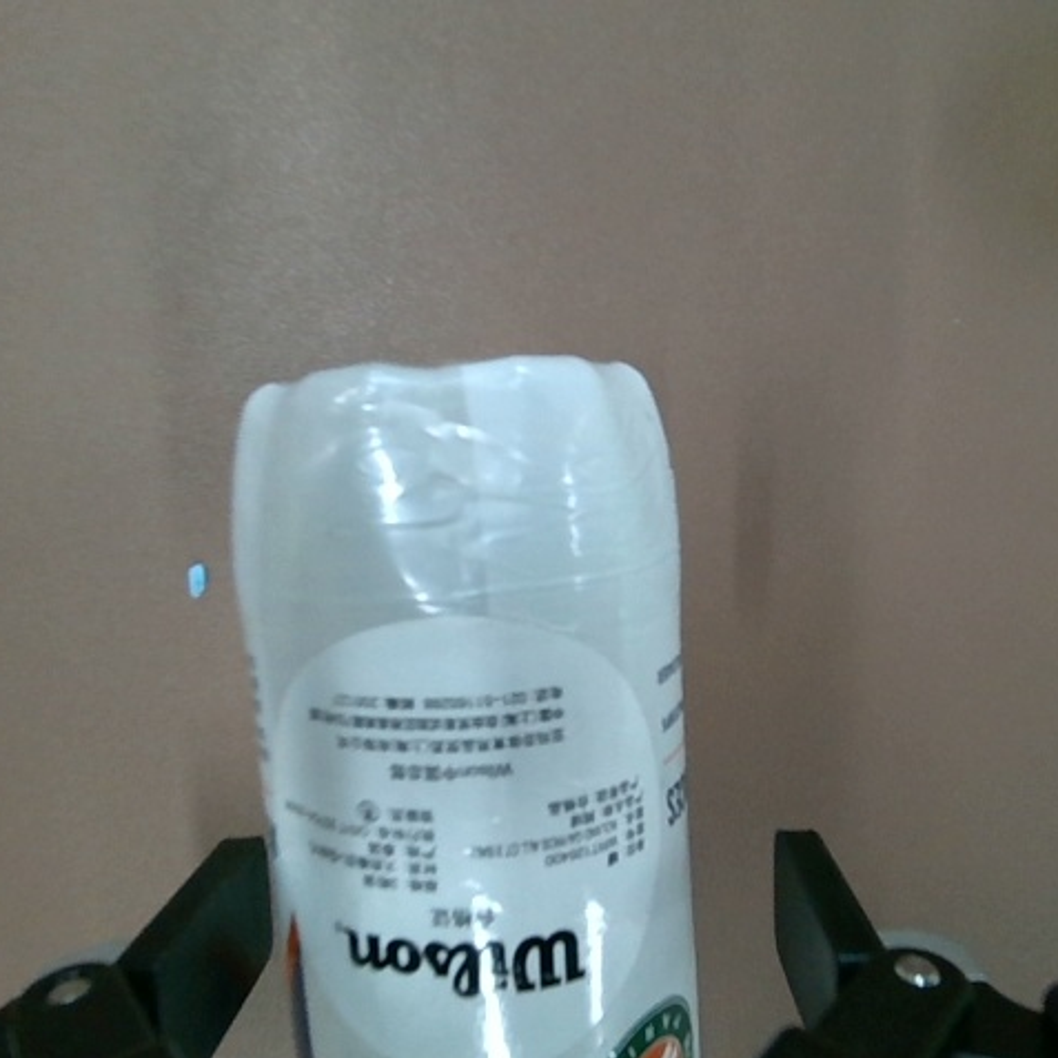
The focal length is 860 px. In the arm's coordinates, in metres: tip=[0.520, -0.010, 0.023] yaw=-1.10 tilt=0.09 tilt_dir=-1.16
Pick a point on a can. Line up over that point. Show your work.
Can: at (464, 757)
Going straight down, the gripper lands at: (523, 848)
Gap right in the image ~ -0.009 m
Gap up in the image ~ 0.034 m
Image right, in the arm's axes = (cos(yaw), sin(yaw)) = (cos(-1.10), sin(-1.10)) = (0.454, -0.891)
Image up, in the arm's axes = (-sin(yaw), cos(yaw)) = (0.891, 0.454)
Move = gap right * image right + gap up * image up = -0.009 * (0.454, -0.891) + 0.034 * (0.891, 0.454) = (0.026, 0.023) m
New position = tip + move = (0.520, -0.010) + (0.026, 0.023) = (0.546, 0.013) m
Length of the move = sqrt(0.026**2 + 0.023**2) = 0.035 m
Already lined up (within 0.02 m)? 0.035 >= 0.02, so no
